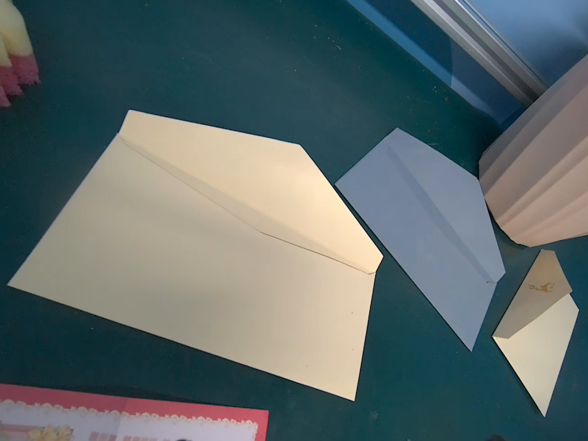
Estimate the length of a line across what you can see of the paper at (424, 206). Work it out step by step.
Real size ≈ 21.2 cm
Endpoints: (376, 146), (493, 290)
Size in the image = √((493 − 376)² + (290 − 146)²) = 186 px
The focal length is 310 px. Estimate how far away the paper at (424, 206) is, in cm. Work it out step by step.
Distance = focal length × real size ÷ size in the image = 310 × 21.2 ÷ 186 = 35.3 cm
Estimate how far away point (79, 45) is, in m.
0.208
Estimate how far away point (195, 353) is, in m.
0.191
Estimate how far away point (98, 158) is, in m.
0.194
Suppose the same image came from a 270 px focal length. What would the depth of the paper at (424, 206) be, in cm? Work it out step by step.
Distance = focal length × real size ÷ size in the image = 270 × 21.2 ÷ 186 = 30.8 cm
